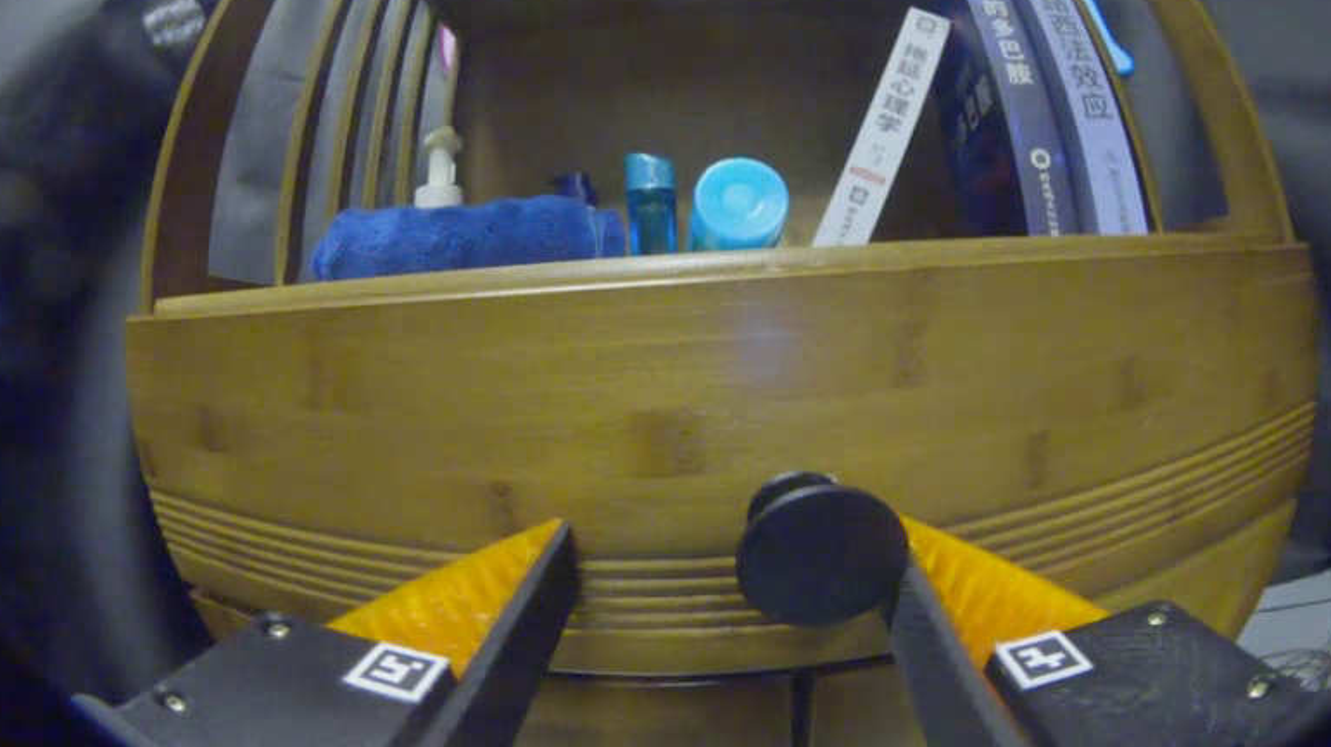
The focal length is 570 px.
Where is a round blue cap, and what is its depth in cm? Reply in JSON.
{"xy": [741, 199], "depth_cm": 18.2}
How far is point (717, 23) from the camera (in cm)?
55.9
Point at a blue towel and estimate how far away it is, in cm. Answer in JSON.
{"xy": [541, 228], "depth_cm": 28.8}
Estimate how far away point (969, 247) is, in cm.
15.8
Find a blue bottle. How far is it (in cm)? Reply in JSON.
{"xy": [648, 173], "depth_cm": 44.6}
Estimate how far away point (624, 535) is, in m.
0.145
